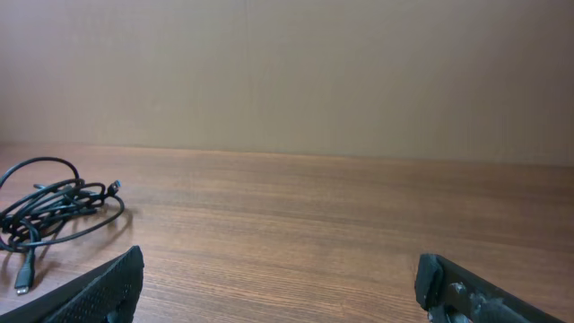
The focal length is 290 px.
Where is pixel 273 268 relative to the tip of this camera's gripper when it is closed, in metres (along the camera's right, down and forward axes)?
(-0.012, 0.093, 0.249)

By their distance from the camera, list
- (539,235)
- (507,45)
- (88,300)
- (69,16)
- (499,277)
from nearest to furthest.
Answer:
(88,300), (499,277), (539,235), (507,45), (69,16)

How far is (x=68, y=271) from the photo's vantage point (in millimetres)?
350

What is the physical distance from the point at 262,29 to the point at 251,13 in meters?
0.035

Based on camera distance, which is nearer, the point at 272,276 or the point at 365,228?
the point at 272,276

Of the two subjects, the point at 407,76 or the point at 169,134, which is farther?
the point at 169,134

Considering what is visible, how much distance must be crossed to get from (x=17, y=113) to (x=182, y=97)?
1.653 feet

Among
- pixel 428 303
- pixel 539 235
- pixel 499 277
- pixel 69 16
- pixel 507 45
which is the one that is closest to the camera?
pixel 428 303

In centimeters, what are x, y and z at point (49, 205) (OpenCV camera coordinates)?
(-35.4, 6.8, 43.4)

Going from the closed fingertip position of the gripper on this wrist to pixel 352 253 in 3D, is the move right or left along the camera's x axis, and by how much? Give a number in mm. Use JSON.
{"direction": "right", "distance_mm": 84}

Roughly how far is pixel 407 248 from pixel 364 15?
0.398 metres

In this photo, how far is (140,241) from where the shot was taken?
396 millimetres

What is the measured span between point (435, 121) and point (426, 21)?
18.4 cm

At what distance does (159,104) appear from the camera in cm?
67.5

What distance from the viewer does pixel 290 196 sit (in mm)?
489

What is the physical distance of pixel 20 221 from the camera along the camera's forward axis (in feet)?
1.283

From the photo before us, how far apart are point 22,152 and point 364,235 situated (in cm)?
85.6

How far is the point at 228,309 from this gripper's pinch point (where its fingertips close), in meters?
0.238

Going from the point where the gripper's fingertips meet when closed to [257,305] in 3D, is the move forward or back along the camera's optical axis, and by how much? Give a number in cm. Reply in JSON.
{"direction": "forward", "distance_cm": 20.4}

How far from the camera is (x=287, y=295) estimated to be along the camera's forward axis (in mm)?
307

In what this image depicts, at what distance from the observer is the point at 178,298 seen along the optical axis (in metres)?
0.309

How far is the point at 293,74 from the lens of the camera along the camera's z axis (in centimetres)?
58.2

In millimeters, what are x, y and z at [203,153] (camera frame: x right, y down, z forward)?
(-187, -16, 671)

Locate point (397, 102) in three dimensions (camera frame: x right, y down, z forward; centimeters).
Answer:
(22.1, -11.3, 56.4)

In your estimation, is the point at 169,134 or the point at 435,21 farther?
the point at 169,134

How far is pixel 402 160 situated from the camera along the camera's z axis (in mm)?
597

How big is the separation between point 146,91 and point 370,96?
49.8 cm
